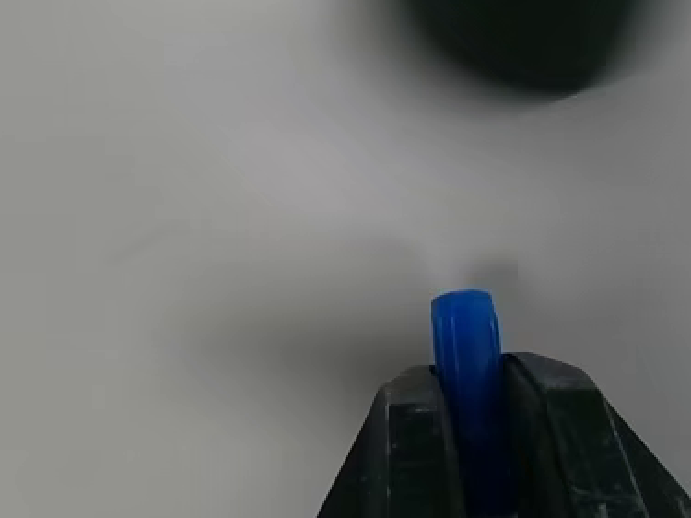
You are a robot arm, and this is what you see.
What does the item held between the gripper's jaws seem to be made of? It seems to be made of smooth, slightly shiny plastic.
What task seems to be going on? Picking up or moving a blue stick-like object
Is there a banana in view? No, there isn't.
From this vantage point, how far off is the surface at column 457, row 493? Approx. 0.067 m.
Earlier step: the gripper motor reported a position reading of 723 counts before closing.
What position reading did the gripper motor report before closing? 723 counts
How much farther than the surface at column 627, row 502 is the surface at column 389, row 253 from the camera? Approx. 0.067 m.
